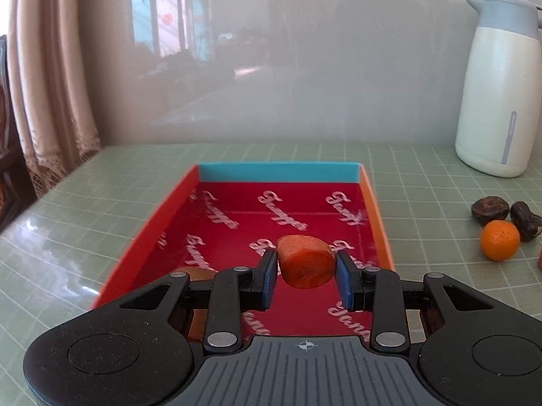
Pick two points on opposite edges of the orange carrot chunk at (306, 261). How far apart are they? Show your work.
Physical size ≈ 2.7 cm
Edge pixels: (301, 234), (312, 288)
Size in the image = sqrt((312 - 301)^2 + (288 - 234)^2) = 55 px
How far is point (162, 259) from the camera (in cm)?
19.8
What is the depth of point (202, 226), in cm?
27.1
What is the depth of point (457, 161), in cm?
39.4
